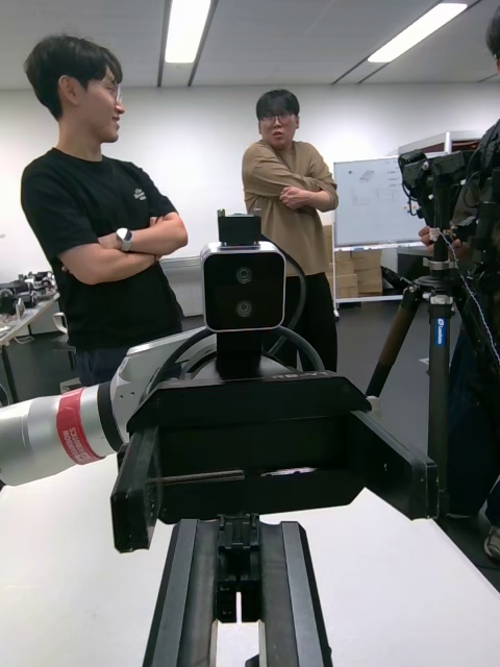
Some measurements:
Measure how far point (x=322, y=439) and the plug located at (x=239, y=568) are from each other.
=> 12.0cm
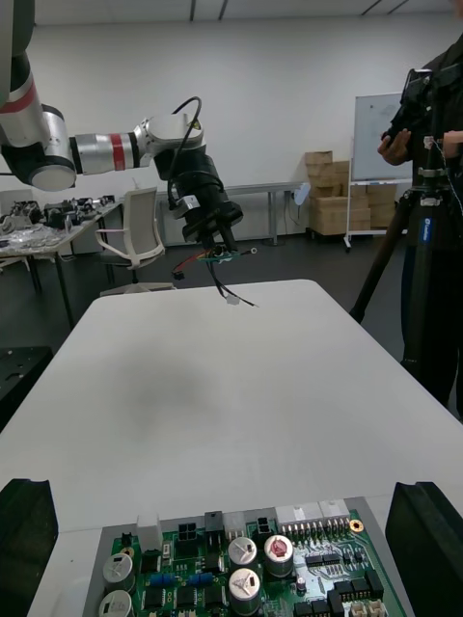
Measure how far point (x=321, y=395) and the board located at (x=242, y=570) are from each other.
=> 45.3cm
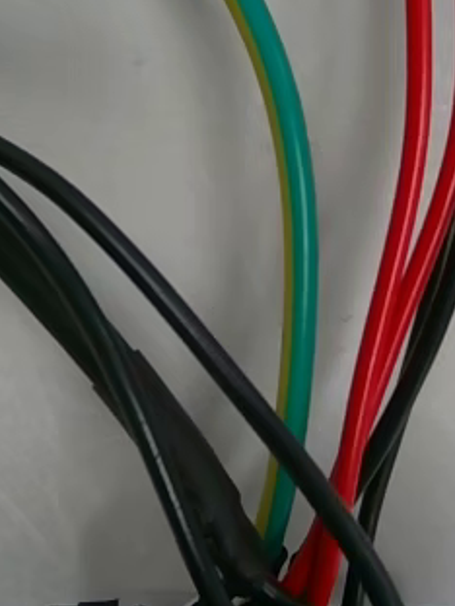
Measure how far point (x=34, y=247) and point (x=263, y=381) are from each other.
=> 3.3cm
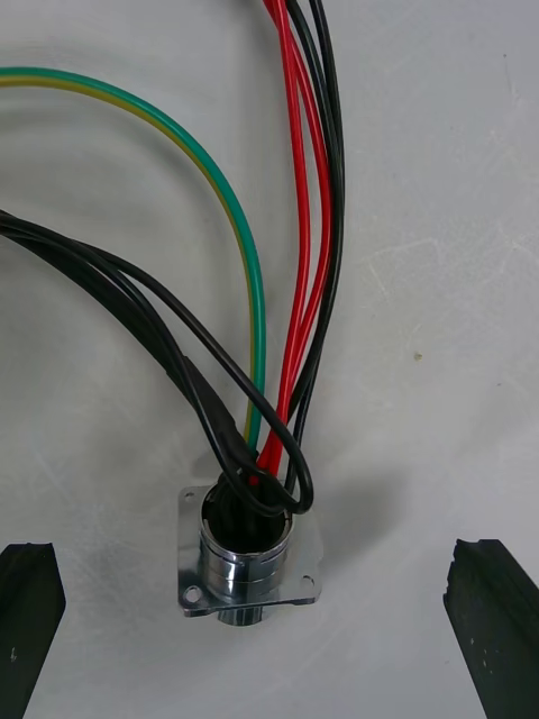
Measure how far point (x=160, y=246) and the round metal socket located at (x=249, y=555) are from each other.
=> 7.4cm
